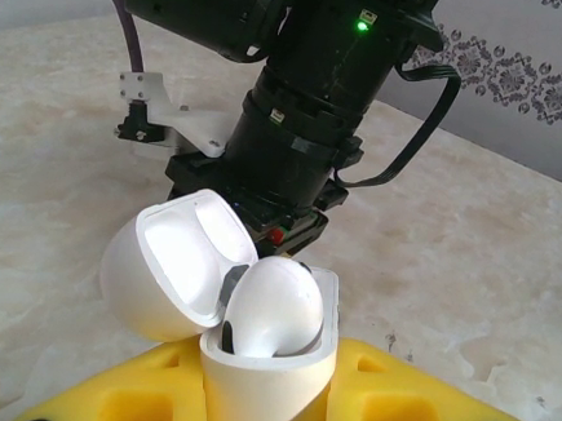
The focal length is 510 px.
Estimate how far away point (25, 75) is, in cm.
54.1
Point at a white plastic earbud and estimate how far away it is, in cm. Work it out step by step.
Location: (274, 315)
Endpoints: (226, 307), (322, 307)
Span in the image = 322 - 226 = 96 px
Real span ≈ 1.5 cm
Depth = focal length * real span / span in the image = 510 * 1.5 / 96 = 8.0 cm
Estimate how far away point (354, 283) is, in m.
0.38
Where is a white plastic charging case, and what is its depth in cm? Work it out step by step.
Location: (164, 266)
Endpoints: (131, 219), (223, 310)
Span in the image = sqrt((223 - 131)^2 + (310 - 219)^2) = 129 px
Real span ≈ 2.1 cm
Depth = focal length * real span / span in the image = 510 * 2.1 / 129 = 8.3 cm
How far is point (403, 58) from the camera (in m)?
0.24
